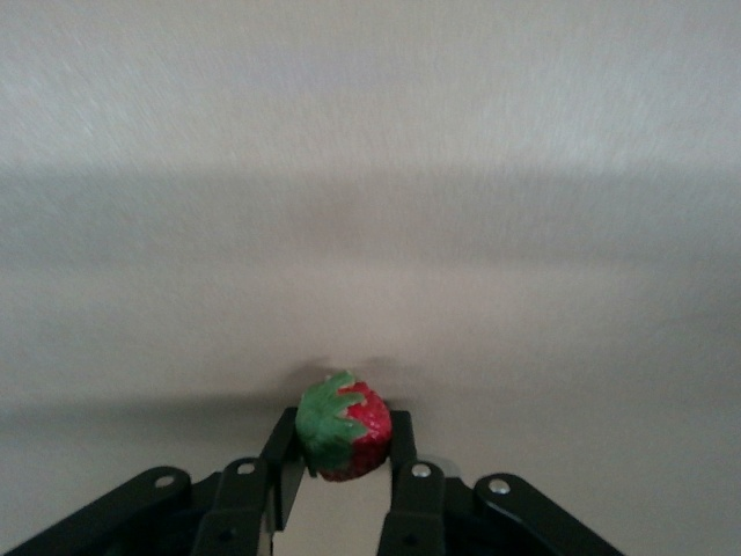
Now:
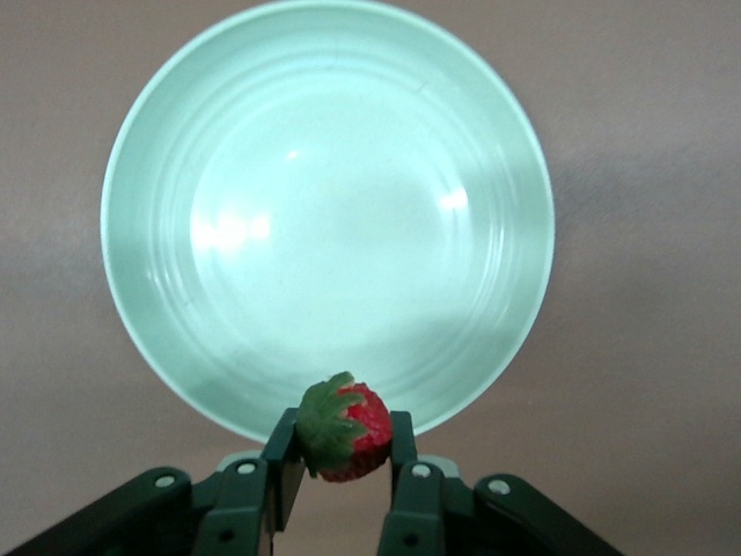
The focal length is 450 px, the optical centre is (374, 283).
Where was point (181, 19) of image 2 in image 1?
out of view
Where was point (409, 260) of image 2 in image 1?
out of view
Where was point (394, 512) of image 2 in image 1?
on the gripper
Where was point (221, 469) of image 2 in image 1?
on the gripper
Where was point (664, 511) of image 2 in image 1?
[251, 317]
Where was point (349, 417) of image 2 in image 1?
moved
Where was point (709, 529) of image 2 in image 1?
[328, 360]
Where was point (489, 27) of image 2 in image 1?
out of view
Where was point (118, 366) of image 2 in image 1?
out of view
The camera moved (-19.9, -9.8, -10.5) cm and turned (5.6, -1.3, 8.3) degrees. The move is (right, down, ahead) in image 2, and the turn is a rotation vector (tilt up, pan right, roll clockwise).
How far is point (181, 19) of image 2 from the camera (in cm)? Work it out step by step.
Same point in image 1: out of view, so can't triangulate
Estimated depth ≈ 20.6 cm
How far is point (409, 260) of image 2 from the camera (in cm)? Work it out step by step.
Same point in image 1: out of view, so can't triangulate
Estimated depth ≈ 22.1 cm
